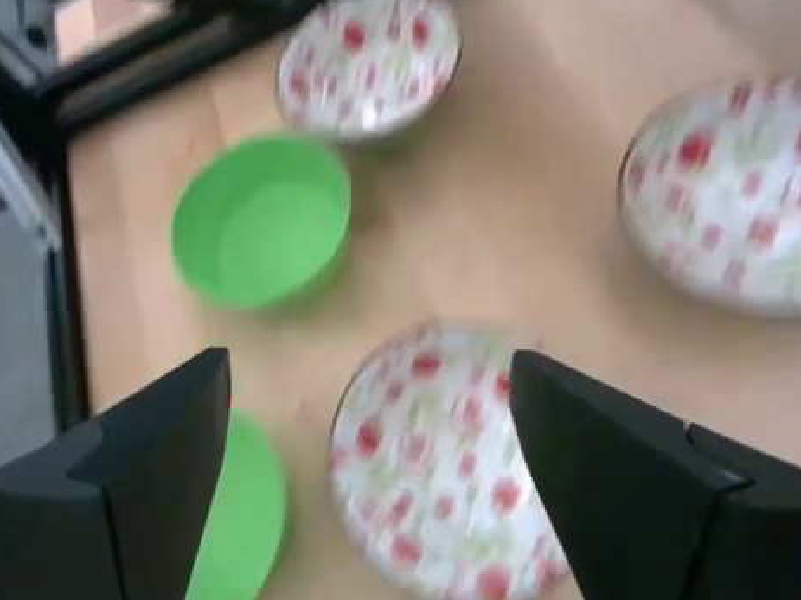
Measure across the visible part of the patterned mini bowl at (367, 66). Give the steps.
True span ≈ 11.9 cm
Edges: (277, 80), (460, 43)
Apparent span = √((460 - 277)² + (80 - 43)²) = 187 px
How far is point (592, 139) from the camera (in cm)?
34.4
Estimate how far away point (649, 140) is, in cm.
28.4
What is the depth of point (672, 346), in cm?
28.7
